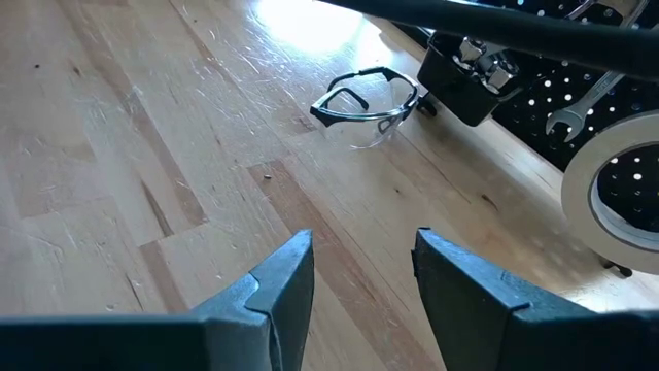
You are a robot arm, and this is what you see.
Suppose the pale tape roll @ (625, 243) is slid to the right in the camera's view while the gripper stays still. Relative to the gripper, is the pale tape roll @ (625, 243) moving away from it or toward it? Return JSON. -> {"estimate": "away from it"}
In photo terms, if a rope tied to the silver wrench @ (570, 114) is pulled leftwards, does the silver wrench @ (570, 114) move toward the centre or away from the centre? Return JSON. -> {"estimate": "toward the centre"}
